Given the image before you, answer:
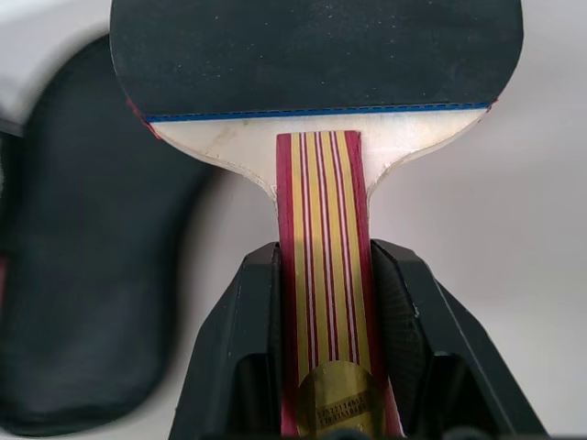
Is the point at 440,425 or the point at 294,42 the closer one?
the point at 440,425

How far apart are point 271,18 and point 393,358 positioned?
0.355 feet

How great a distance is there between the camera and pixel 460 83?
0.370 feet

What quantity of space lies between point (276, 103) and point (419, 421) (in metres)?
0.091

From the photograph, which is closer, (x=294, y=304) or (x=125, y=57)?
(x=294, y=304)

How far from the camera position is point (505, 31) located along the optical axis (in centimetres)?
11.7

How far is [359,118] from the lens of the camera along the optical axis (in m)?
0.110

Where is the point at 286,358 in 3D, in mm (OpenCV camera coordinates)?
(-1, 31, 79)

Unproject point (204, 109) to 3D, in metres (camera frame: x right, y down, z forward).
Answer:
(-0.026, -0.034, 0.112)

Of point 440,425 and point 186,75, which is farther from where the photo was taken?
point 186,75

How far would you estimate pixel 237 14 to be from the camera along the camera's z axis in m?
0.119

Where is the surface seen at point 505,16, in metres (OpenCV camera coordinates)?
(0.072, -0.067, 0.119)

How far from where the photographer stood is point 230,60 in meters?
0.115

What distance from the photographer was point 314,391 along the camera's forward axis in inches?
2.98

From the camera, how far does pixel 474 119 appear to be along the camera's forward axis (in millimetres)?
111

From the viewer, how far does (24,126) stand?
0.817 ft

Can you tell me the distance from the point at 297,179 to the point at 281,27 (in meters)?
0.055

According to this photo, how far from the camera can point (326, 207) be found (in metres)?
0.095

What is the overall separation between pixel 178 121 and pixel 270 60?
0.035 meters

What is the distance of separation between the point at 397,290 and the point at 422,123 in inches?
2.39
